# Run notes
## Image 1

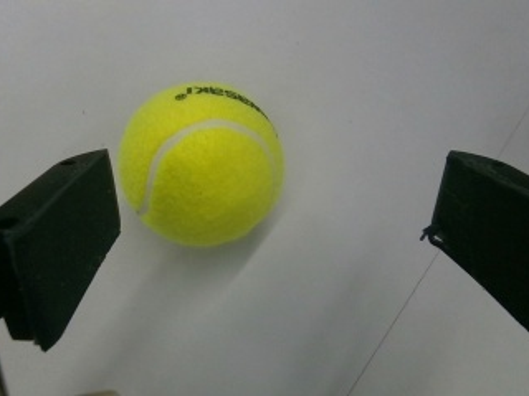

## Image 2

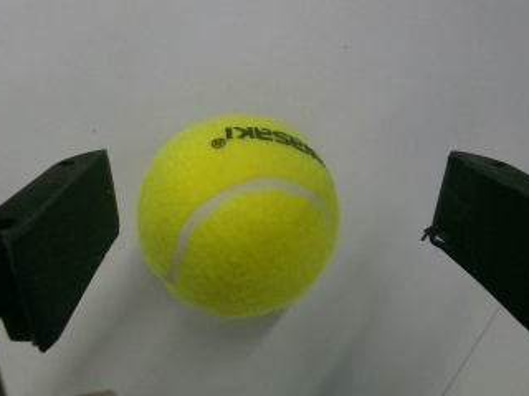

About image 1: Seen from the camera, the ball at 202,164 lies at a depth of 4.7 inches.
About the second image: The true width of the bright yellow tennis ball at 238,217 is 2.3 inches.
